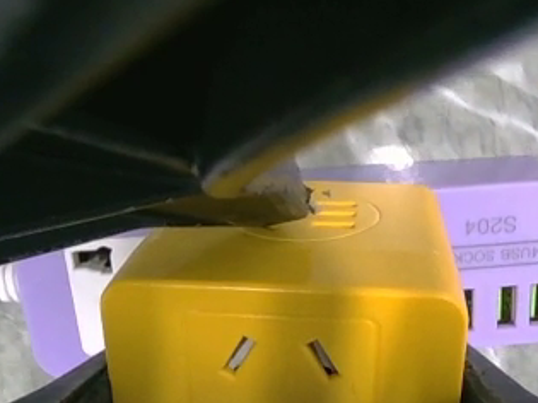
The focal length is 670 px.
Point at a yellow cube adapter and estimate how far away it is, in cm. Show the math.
Pixel: (287, 359)
Opposite edges: (110, 368), (460, 381)
Span in the image = sqrt((460 - 110)^2 + (381 - 368)^2) = 350 px
Physical span: about 5.6 cm
Distance from the camera = focal length * physical span / span in the image = 670 * 5.6 / 350 = 10.7 cm
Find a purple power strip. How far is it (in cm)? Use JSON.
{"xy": [518, 217], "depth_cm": 18.2}
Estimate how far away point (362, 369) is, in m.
0.106
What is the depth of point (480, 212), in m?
0.181
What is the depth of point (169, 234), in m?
0.117
